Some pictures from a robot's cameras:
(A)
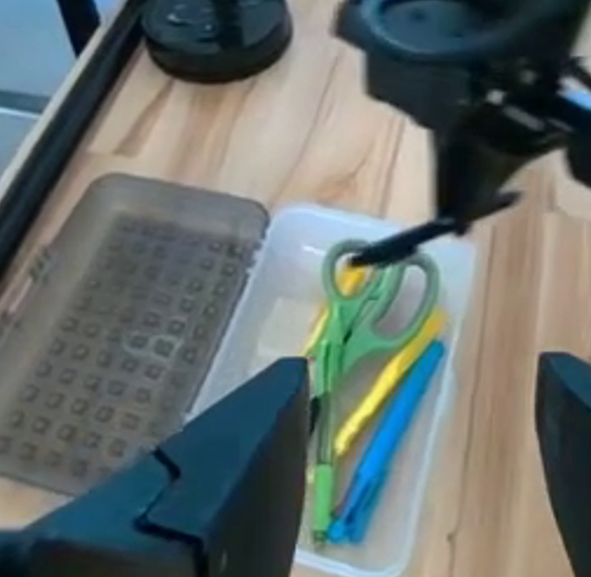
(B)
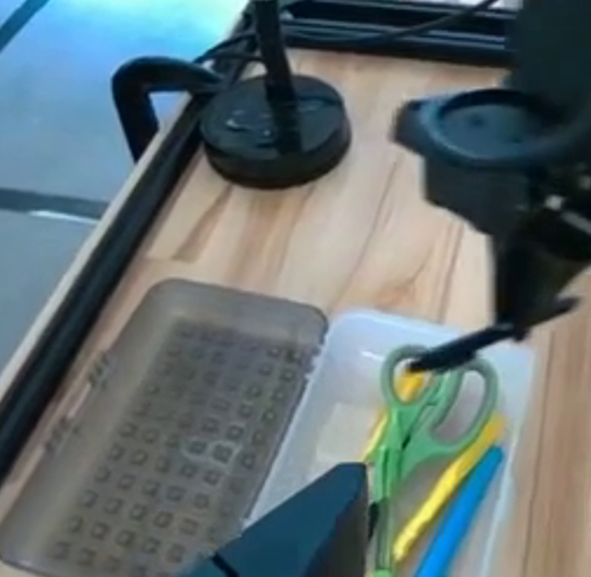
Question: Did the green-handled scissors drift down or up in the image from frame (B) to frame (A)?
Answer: Up.

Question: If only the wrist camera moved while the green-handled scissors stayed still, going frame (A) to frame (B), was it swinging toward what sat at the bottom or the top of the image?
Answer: The top.

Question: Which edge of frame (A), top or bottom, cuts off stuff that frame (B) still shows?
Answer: Top.

